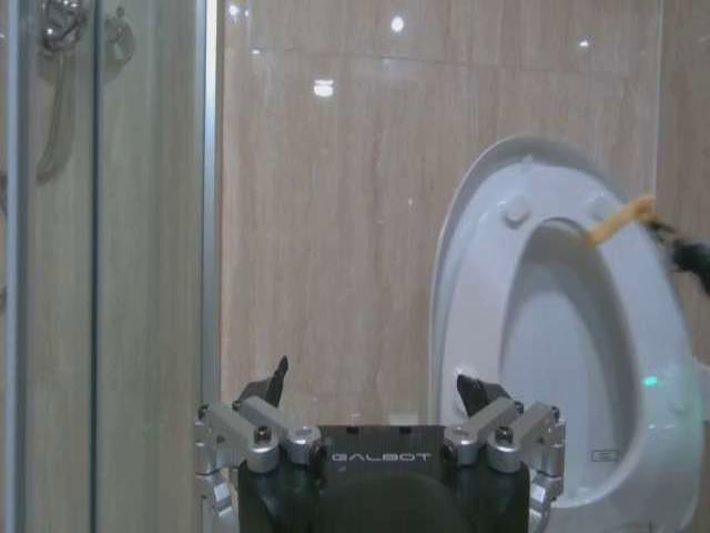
| the spot at (352, 415) z distance from camera | 0.859 m |
| camera range to the spot at (72, 353) | 0.441 m |
| the spot at (686, 203) to the spot at (415, 171) dist | 0.636 m |
| the spot at (686, 203) depth | 0.837 m |
